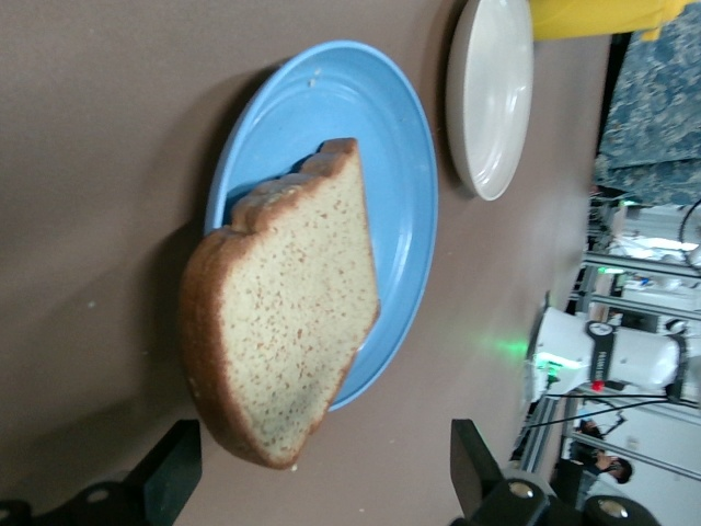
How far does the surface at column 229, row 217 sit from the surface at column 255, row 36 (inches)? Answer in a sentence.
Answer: The direct distance between the surface at column 255, row 36 and the surface at column 229, row 217 works out to 3.4 in.
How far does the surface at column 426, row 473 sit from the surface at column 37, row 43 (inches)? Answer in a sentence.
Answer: The direct distance between the surface at column 37, row 43 and the surface at column 426, row 473 works out to 20.0 in.
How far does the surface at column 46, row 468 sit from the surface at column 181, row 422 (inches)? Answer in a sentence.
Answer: The direct distance between the surface at column 181, row 422 and the surface at column 46, row 468 works out to 2.3 in.
